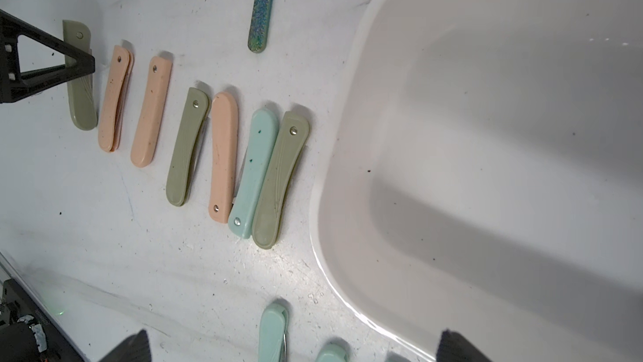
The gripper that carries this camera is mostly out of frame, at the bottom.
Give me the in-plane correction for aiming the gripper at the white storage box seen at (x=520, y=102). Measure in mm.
Right 123 mm; up 52 mm.
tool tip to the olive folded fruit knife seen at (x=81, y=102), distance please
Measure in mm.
~340 mm.
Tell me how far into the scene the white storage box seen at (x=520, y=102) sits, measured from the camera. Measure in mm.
~161 mm.
